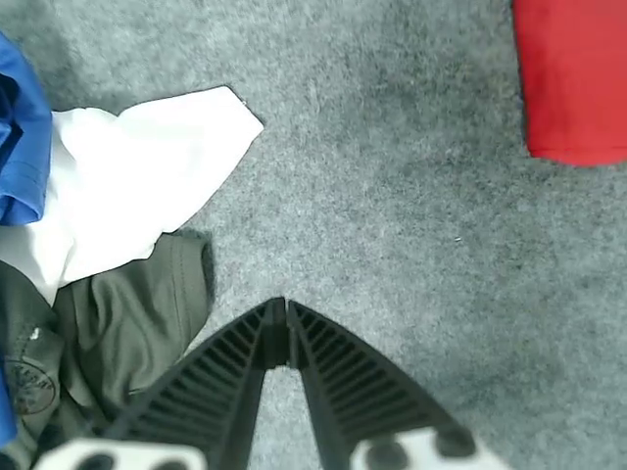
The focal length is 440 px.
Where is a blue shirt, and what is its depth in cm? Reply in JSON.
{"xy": [21, 136], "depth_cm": 21.2}
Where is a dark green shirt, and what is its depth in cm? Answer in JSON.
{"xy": [127, 322], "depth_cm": 24.3}
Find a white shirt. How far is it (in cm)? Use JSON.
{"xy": [127, 186], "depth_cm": 23.1}
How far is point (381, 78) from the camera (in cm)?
23.3
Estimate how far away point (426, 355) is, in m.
0.251
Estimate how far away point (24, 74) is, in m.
0.215
